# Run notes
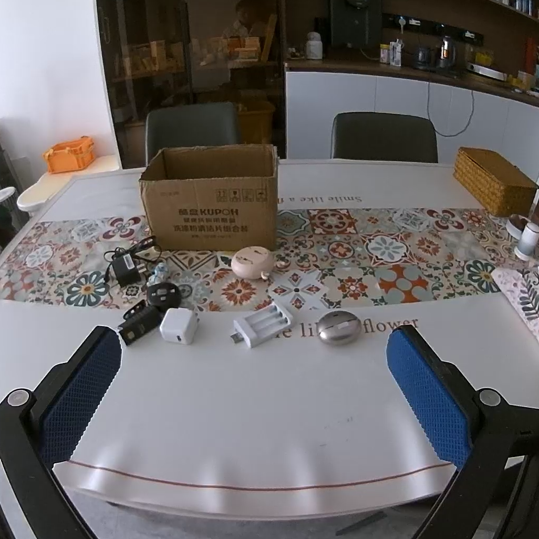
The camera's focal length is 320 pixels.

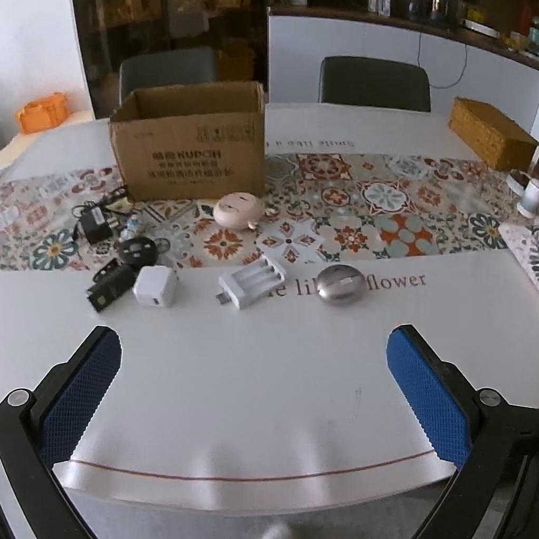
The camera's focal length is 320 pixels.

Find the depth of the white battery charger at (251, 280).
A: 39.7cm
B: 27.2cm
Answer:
A
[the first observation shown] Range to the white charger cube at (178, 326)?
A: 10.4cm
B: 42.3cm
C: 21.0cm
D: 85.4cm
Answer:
B
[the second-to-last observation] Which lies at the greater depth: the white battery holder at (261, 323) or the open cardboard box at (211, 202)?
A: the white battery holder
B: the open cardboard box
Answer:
B
